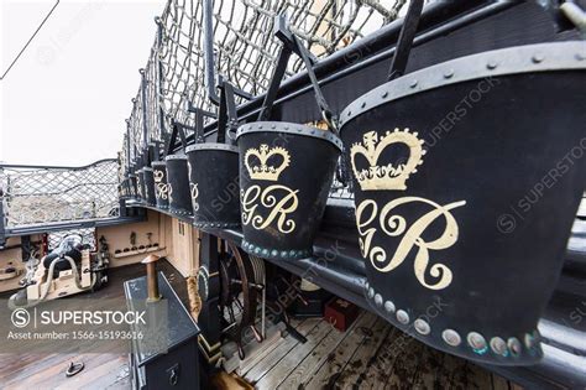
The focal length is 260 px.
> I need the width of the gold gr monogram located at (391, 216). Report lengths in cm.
14cm
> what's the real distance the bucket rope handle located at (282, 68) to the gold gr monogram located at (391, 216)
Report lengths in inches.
15in
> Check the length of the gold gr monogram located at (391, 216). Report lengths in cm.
21cm
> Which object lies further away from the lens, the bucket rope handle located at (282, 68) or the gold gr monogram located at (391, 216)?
the bucket rope handle
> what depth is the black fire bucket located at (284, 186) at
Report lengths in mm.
482mm
